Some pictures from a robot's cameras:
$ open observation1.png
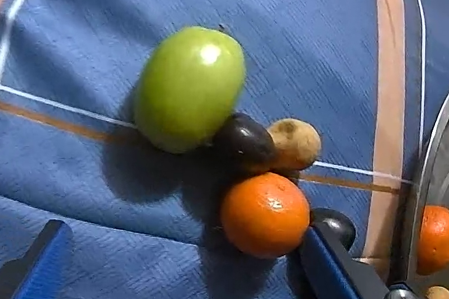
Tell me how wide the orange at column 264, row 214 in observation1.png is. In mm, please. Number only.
36
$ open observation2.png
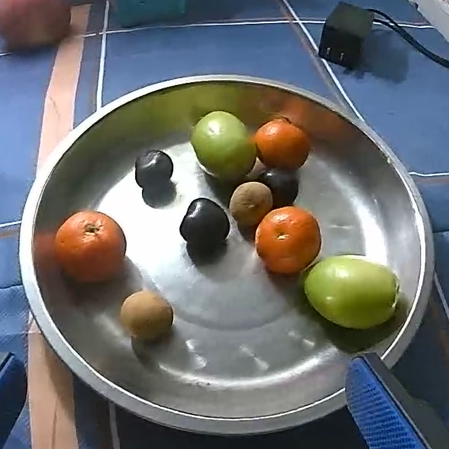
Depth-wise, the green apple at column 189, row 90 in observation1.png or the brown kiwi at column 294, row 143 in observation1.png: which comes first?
green apple
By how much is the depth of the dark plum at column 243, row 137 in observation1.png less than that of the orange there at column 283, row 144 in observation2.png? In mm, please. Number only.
119
